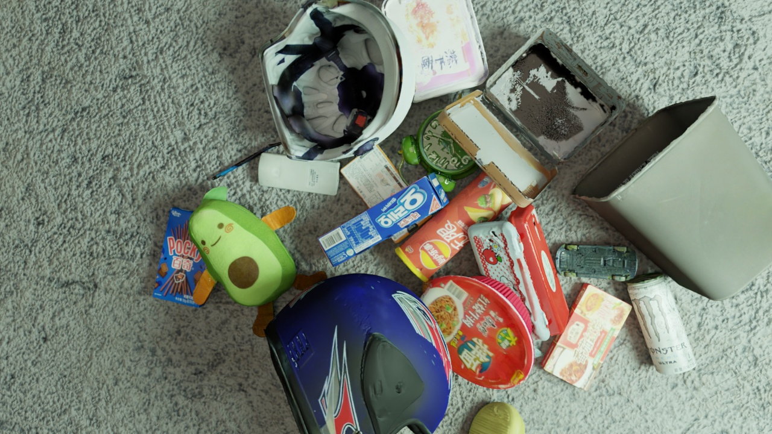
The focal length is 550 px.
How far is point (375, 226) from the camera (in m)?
0.829
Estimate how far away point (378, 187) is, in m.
0.889
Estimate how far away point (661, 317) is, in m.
0.812
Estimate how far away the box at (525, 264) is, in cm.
84.3
